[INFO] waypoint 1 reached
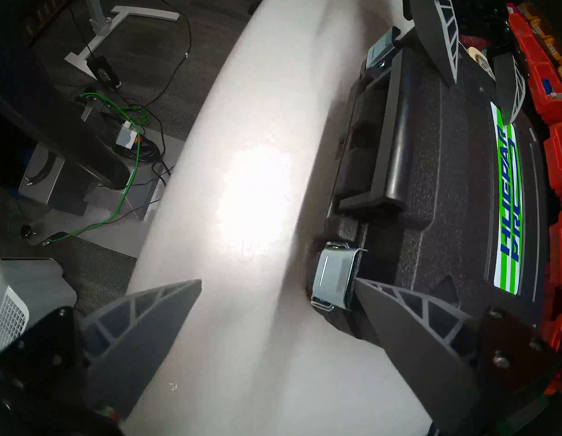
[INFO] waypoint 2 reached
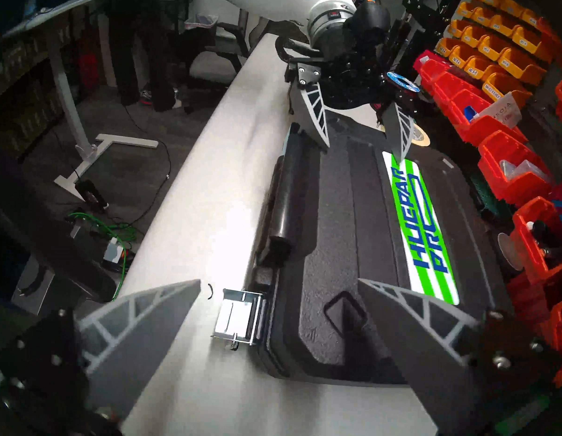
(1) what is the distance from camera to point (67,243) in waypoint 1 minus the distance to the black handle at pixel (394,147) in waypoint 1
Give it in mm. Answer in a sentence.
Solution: The difference in camera distance, point (67,243) in waypoint 1 minus the black handle at pixel (394,147) in waypoint 1, is 719 millimetres.
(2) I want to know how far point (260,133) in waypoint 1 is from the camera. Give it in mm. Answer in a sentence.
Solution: The picture puts point (260,133) in waypoint 1 at a depth of 213 millimetres.
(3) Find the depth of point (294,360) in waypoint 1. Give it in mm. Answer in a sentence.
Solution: The distance between the lens and point (294,360) in waypoint 1 is 189 millimetres.
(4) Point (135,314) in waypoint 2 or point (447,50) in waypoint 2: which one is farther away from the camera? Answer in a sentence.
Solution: In terms of distance to the camera, between point (135,314) in waypoint 2 and point (447,50) in waypoint 2 the larger belongs to point (447,50) in waypoint 2.
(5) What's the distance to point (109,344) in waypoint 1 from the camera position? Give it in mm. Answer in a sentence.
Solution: From where the picture was taken, point (109,344) in waypoint 1 is about 56 millimetres away.
